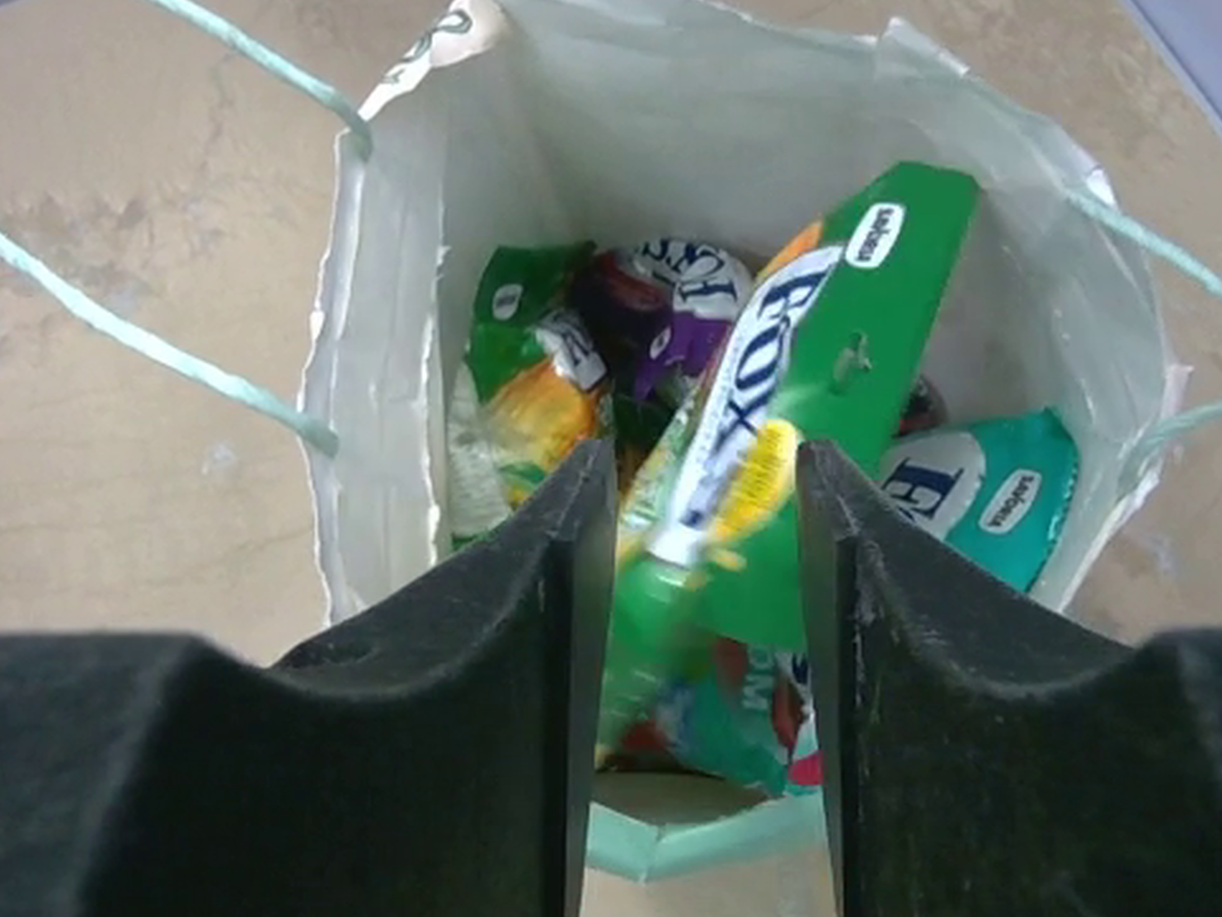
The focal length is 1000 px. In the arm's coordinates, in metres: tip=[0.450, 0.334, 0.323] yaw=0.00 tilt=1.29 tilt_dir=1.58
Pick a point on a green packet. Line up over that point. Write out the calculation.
Green packet: at (529, 400)
Where the gripper would land: (727, 548)
Offset right in the image ≈ -0.063 m
Offset up in the image ≈ 0.062 m
Image right, in the arm's axes = (cos(yaw), sin(yaw)) = (cos(0.00), sin(0.00)) = (1.000, 0.000)
Image up, in the arm's axes = (-sin(yaw), cos(yaw)) = (0.000, 1.000)
Move = offset right × image right + offset up × image up = -0.063 × (1.000, 0.000) + 0.062 × (0.000, 1.000) = (-0.063, 0.062) m
Target = tip + move = (0.450, 0.334) + (-0.063, 0.062) = (0.387, 0.396) m
Distance to move = √((-0.063)² + 0.062²) = 0.088 m
Already lined up (within 0.02 m)? 0.088 ≥ 0.02, so no
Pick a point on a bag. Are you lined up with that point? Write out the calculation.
Bag: at (580, 97)
Where the gripper would land: (727, 548)
Offset right in the image ≈ -0.043 m
Offset up in the image ≈ 0.139 m
Image right, in the arm's axes = (cos(yaw), sin(yaw)) = (cos(0.00), sin(0.00)) = (1.000, 0.000)
Image up, in the arm's axes = (-sin(yaw), cos(yaw)) = (0.000, 1.000)
Move = offset right × image right + offset up × image up = -0.043 × (1.000, 0.000) + 0.139 × (0.000, 1.000) = (-0.043, 0.139) m
Target = tip + move = (0.450, 0.334) + (-0.043, 0.139) = (0.407, 0.473) m
Distance to move = √((-0.043)² + 0.139²) = 0.145 m
Lined up (within 0.02 m)? 0.145 ≥ 0.02, so no
